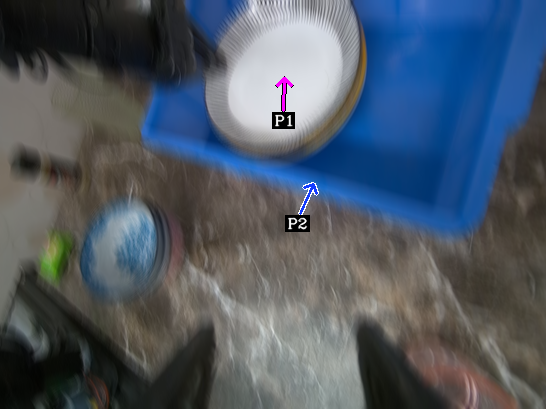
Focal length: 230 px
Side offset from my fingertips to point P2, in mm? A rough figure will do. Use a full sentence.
The arm's lateral step to align the jaws with point P2 is 25 millimetres right.
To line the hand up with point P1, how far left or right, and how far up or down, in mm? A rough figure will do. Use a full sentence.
The sideways and vertical offset from the gripper's axis to point P1 is 2 millimetres right and 89 millimetres up.
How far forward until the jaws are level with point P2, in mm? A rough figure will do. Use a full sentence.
Along the tool axis, point P2 sits beyond the tool tip by 118 millimetres.
